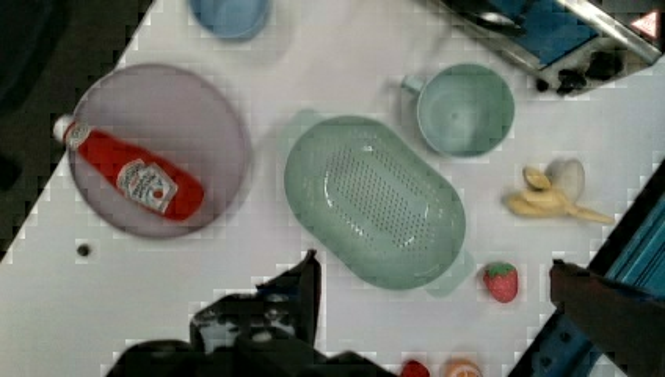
Between the spot at (270,358) and the spot at (363,212), the greater distance from the camera belongs to the spot at (363,212).
Between the spot at (609,129) and the spot at (176,354), the greater distance from the camera belongs to the spot at (609,129).
The picture puts the spot at (483,244) at a depth of 668 mm.
The direct distance between the spot at (350,344) and the spot at (270,358) works out to 600 mm.
